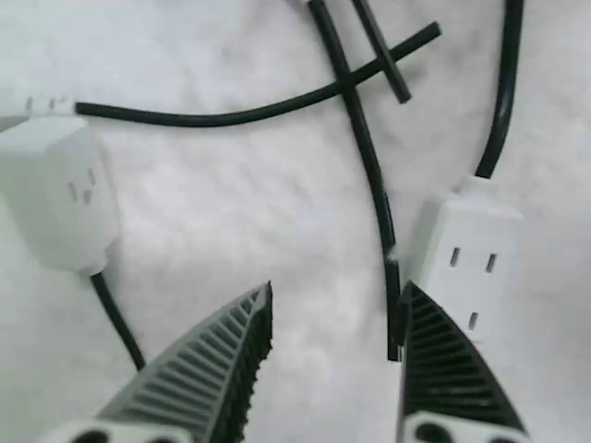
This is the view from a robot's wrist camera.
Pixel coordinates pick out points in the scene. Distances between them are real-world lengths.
d(the spot at (299,114), the spot at (274,94))	0.010 metres
the spot at (274,94) compared to the spot at (96,265), nearer	the spot at (274,94)
the spot at (545,53) to the spot at (96,265) straight line	0.163 metres
